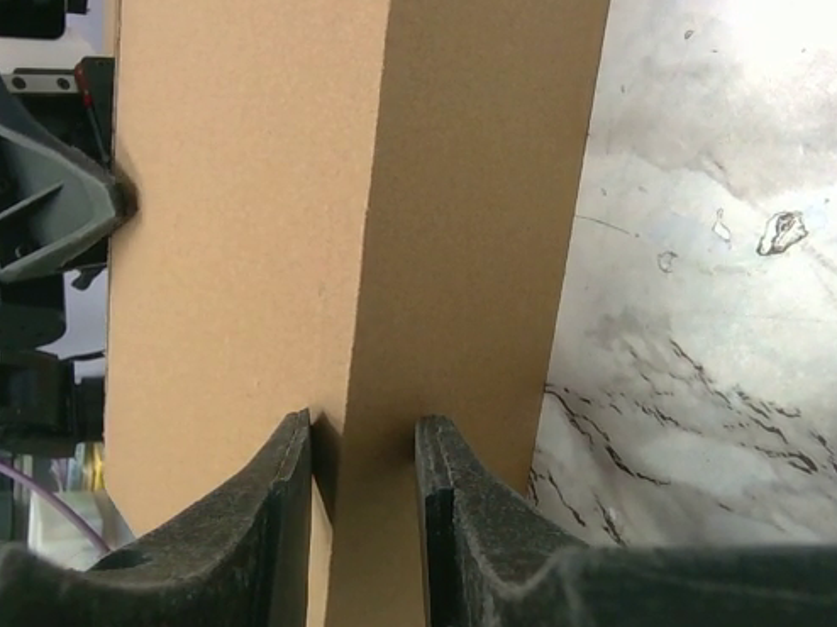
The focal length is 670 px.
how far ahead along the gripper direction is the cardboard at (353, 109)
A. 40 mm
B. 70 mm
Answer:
A. 40 mm
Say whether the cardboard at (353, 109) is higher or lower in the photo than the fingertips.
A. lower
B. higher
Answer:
B. higher
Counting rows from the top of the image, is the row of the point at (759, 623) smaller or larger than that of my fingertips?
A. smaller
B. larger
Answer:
B. larger
